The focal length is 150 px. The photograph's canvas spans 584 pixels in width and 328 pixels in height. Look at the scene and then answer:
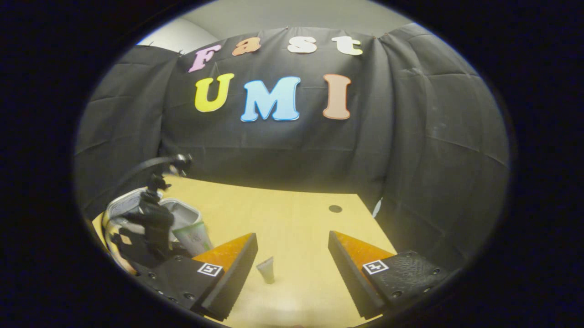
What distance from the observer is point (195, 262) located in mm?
64

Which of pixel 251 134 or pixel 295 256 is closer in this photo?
pixel 295 256

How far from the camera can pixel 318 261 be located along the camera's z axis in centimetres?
29.0

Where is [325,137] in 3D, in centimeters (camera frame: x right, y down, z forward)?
(16.5, -18.0, 72.9)

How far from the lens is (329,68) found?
0.629m

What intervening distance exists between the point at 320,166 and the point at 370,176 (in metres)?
0.292

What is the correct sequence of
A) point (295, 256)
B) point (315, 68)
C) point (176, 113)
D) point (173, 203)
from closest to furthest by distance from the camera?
1. point (295, 256)
2. point (173, 203)
3. point (315, 68)
4. point (176, 113)

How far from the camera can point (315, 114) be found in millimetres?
706

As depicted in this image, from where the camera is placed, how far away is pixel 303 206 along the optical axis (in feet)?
1.787

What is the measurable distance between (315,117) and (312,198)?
1.506ft

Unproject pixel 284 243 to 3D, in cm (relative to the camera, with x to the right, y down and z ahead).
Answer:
(-2.5, 23.7, 35.3)

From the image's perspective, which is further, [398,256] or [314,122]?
[314,122]

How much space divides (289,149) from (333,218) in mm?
462

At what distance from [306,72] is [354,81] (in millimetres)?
273

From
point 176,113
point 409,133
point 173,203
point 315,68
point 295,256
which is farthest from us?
point 176,113

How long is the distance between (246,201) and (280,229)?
223 mm

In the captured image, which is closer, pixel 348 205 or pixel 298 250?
pixel 298 250

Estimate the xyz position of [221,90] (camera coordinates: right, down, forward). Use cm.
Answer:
(-45.0, -55.2, 71.8)

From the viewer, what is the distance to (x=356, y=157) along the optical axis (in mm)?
729

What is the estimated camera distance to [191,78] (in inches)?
27.41

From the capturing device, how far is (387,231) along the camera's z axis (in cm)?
61.3

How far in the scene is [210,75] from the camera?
0.693 m

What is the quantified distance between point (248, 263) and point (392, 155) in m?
0.826
